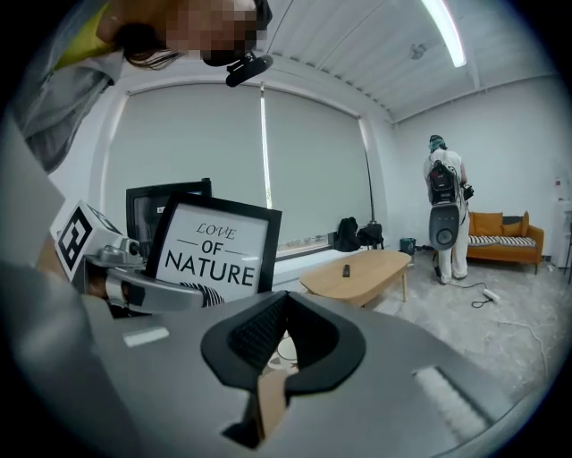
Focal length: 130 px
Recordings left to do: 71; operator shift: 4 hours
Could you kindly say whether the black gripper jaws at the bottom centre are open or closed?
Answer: Partly open
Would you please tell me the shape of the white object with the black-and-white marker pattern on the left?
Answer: It is shaped like a cube.
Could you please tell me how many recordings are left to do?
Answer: 71 recordings
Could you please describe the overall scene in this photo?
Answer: The photo shows a bright room with pale walls, large covered windows and a grey floor, seen through a wide-angle lens. There is a low wooden table, an orange-brown sofa and a framed sign with lettering. One person is close to the camera on the left, and another wearing a backpack-like device stands near the sofa.
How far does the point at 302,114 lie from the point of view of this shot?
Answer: 1.44 meters
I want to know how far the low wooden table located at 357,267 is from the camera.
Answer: 0.91 meters
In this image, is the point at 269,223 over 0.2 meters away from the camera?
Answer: Nope
